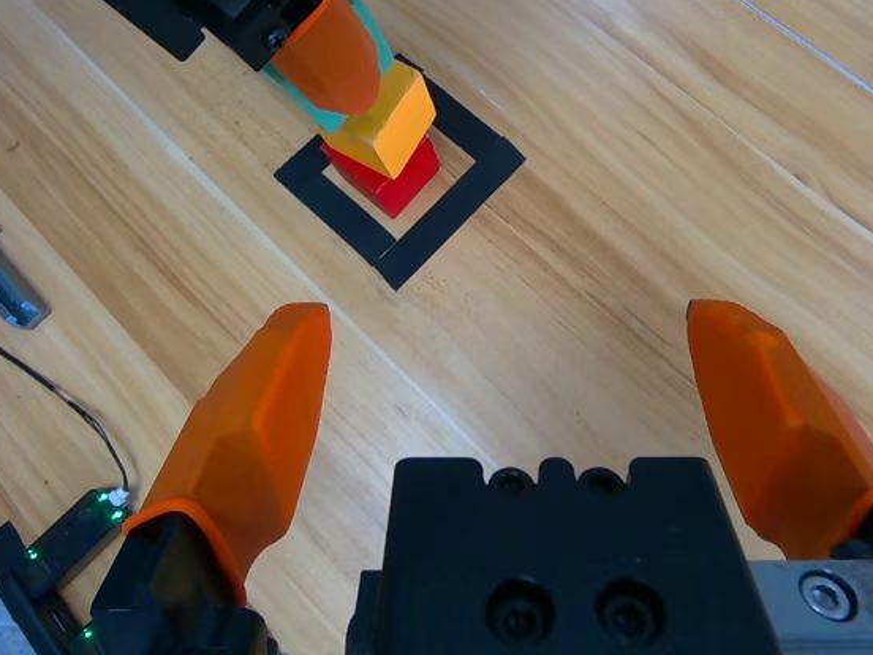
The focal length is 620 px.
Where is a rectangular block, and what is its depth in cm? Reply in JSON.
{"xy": [393, 195], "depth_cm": 32.5}
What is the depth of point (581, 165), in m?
0.34
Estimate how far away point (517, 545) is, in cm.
7.4
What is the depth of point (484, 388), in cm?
31.9
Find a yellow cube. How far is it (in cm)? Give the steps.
Pixel: (381, 140)
Edge pixels: (356, 160), (425, 86)
Apparent span = √((425 - 356)² + (160 - 86)²) = 101 px
Actual span ≈ 4.6 cm
Distance = focal length · actual span / apparent span = 620 · 4.6 / 101 = 28.2 cm
